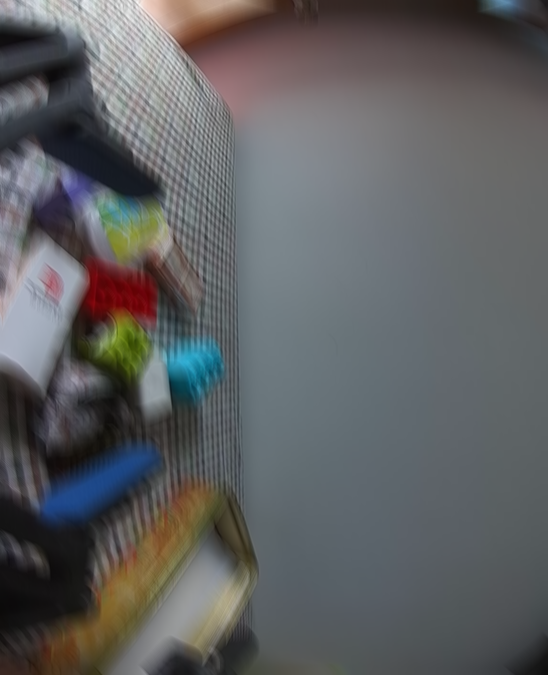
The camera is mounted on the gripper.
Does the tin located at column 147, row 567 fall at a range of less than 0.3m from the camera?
yes

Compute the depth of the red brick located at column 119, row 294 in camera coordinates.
0.189m

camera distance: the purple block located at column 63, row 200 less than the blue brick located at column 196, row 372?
yes

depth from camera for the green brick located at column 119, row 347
0.162m

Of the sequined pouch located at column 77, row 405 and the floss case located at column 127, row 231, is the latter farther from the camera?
yes

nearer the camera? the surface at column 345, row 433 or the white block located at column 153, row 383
the white block located at column 153, row 383

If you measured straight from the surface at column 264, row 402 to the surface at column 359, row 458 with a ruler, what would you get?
0.167m

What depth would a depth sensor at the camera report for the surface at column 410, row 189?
0.385m

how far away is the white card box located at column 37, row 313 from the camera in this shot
0.117m

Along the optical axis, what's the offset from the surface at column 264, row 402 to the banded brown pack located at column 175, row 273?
-0.176m

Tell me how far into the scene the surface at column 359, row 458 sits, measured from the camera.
0.390m

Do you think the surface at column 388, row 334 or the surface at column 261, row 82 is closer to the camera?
the surface at column 388, row 334

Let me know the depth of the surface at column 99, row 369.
0.167m

